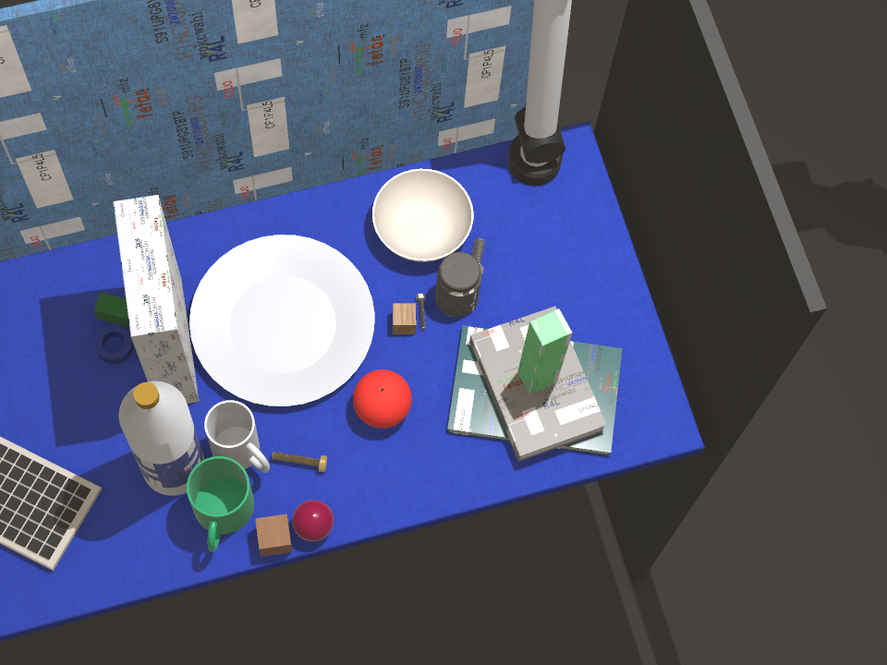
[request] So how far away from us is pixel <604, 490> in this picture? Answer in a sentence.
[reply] By my estimate, pixel <604, 490> is 3.25 metres from the camera.
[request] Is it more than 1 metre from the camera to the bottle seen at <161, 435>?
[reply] yep
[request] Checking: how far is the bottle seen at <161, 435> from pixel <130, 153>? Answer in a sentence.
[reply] The vector from the bottle seen at <161, 435> to pixel <130, 153> has a length of 0.82 metres.
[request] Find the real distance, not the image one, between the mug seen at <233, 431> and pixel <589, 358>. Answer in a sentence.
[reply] The distance of the mug seen at <233, 431> from pixel <589, 358> is about 0.52 metres.
